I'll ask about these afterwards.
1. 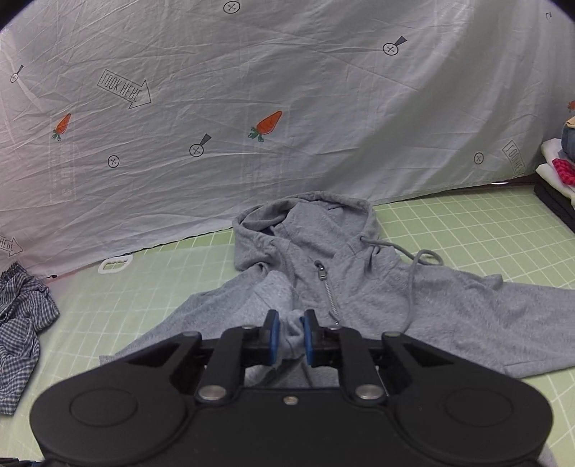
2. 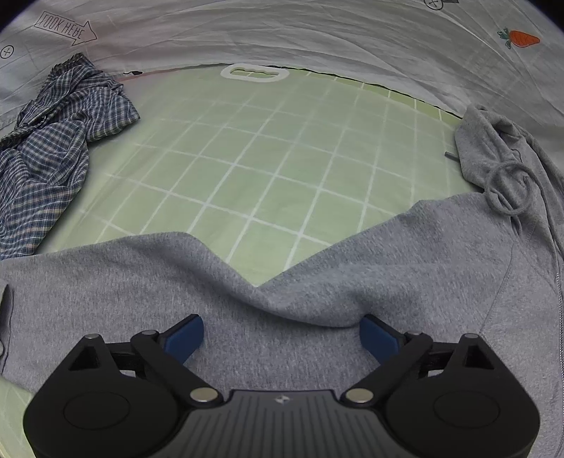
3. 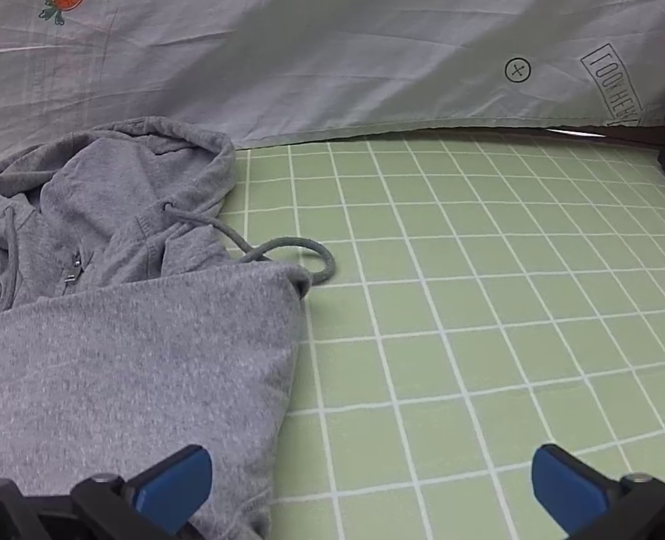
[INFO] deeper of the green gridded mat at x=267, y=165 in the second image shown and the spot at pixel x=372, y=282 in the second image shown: The green gridded mat at x=267, y=165 in the second image shown.
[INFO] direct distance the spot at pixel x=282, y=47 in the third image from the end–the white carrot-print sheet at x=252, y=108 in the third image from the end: 0.13 meters.
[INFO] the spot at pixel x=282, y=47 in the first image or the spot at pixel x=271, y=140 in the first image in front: The spot at pixel x=282, y=47 in the first image.
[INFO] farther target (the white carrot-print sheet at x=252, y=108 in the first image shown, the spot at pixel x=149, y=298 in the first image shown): The white carrot-print sheet at x=252, y=108 in the first image shown.
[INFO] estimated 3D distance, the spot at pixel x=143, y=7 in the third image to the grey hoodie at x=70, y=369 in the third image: 0.35 meters.
